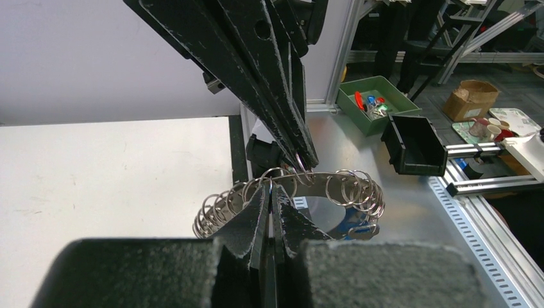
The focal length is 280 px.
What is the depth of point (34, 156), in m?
0.674
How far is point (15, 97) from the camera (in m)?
0.748
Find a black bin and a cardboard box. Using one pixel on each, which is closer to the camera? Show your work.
Black bin: pixel (416, 149), depth ≈ 79.4 cm
Cardboard box: pixel (471, 101), depth ≈ 218.7 cm
Depths: 79.4 < 218.7
Closer: black bin
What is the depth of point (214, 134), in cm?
77.2
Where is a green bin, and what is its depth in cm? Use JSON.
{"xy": [376, 86], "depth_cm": 97.4}
